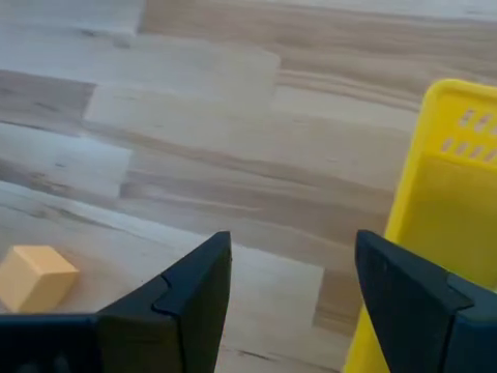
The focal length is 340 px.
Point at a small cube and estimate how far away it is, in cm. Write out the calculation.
Position in the image: (34, 276)
Edge pixels: (4, 259), (61, 301)
Size in the image = √((61 - 4)² + (301 - 259)²) = 71 px
True size ≈ 4.3 cm
Distance from the camera = focal length × true size / size in the image = 340 × 4.3 / 71 = 20.6 cm
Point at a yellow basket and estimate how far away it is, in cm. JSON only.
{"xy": [490, 216], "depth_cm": 17.8}
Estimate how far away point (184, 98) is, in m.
0.237
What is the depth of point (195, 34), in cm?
24.7
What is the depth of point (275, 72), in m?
0.227
